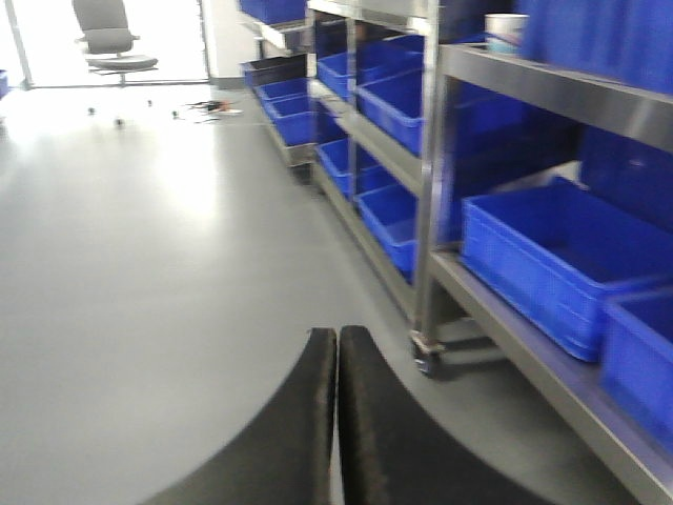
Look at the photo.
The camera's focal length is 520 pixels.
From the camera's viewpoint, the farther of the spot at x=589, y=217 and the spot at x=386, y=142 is the spot at x=386, y=142.
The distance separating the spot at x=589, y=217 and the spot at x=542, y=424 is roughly 0.53m.
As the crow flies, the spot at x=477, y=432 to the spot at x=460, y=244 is 0.47m.
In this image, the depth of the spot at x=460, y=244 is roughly 1.34m.
